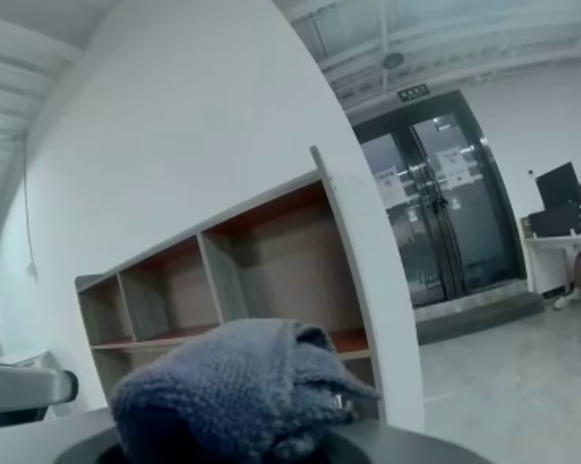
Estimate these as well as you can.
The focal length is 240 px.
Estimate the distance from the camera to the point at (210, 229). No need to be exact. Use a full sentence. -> In this image, the depth of the point at (210, 229) is roughly 18 inches.
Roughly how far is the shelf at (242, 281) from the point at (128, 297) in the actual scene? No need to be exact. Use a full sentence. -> The Euclidean distance from the shelf at (242, 281) to the point at (128, 297) measures 13 inches.
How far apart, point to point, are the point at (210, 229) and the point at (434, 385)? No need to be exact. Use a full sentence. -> The point at (210, 229) and the point at (434, 385) are 84 inches apart.
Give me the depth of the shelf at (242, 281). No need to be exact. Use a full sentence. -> The camera's distance to the shelf at (242, 281) comes out to 21 inches.
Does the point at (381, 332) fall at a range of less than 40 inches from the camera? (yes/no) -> yes
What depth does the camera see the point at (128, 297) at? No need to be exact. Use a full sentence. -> The distance between the lens and the point at (128, 297) is 21 inches.
